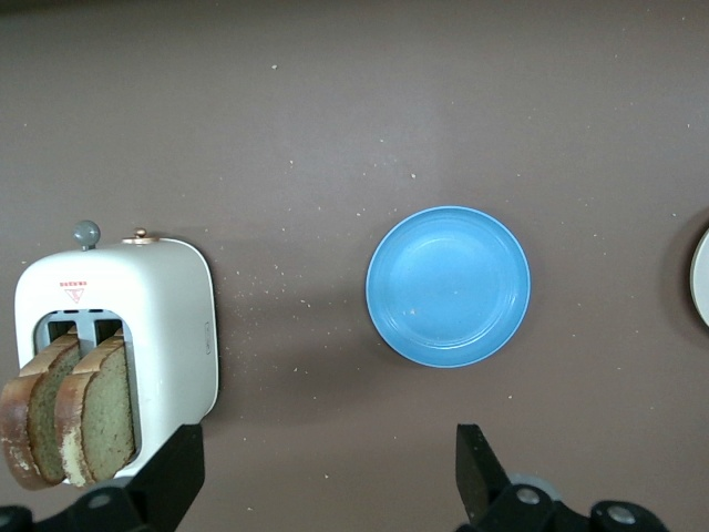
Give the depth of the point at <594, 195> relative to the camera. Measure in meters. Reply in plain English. Looking through the camera, the point at <594, 195> is about 0.531 meters away.
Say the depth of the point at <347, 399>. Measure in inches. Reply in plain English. The point at <347, 399> sits 22.1 inches from the camera.
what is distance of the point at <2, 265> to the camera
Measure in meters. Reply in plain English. The depth of the point at <2, 265> is 0.532 meters.
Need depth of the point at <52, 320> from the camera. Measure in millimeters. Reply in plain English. The estimated depth of the point at <52, 320> from the camera is 382 millimeters.
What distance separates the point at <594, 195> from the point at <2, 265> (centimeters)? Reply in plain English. The vector from the point at <594, 195> to the point at <2, 265> has a length of 74.3 centimeters.
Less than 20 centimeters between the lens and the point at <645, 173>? no
